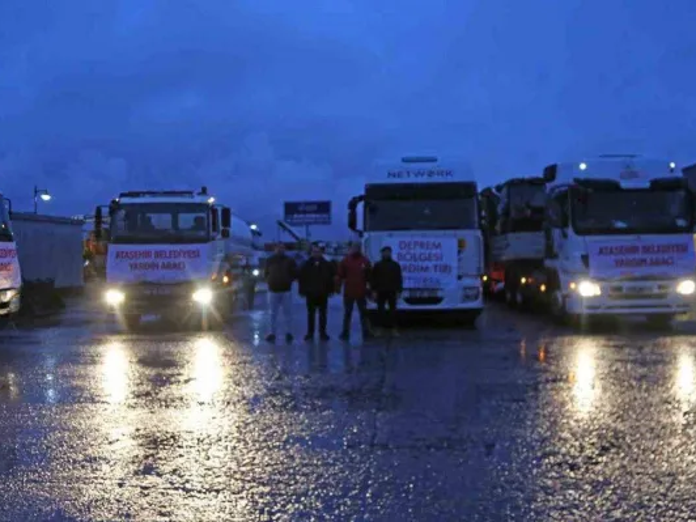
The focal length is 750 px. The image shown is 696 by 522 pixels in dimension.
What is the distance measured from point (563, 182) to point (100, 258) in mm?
10065

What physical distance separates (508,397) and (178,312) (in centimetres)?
944

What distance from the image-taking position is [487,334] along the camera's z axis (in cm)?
1447

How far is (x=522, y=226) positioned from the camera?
779 inches

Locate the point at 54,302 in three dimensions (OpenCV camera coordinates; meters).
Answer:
(-8.04, 1.15, 20.31)

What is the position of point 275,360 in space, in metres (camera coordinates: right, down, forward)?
(-1.08, 1.47, 11.04)

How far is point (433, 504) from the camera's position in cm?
492

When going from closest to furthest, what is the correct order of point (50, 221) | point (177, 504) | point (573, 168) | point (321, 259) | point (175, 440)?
point (177, 504)
point (175, 440)
point (321, 259)
point (573, 168)
point (50, 221)

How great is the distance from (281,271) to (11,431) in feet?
22.8

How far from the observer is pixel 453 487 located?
17.2 ft

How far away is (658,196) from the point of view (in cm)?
1505

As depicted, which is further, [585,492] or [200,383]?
[200,383]

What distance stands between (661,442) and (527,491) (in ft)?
5.97

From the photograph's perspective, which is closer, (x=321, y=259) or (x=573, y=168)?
(x=321, y=259)

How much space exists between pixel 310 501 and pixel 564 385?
4833 mm

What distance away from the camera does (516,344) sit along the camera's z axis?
41.8 ft

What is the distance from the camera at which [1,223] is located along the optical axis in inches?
510

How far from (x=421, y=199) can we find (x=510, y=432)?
8844 mm

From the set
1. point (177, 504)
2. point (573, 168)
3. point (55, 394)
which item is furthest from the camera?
point (573, 168)

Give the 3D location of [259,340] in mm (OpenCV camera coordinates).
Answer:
(-1620, 1464, 13648)

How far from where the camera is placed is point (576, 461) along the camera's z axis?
19.2 feet

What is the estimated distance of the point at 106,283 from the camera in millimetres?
15292

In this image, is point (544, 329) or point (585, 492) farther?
point (544, 329)
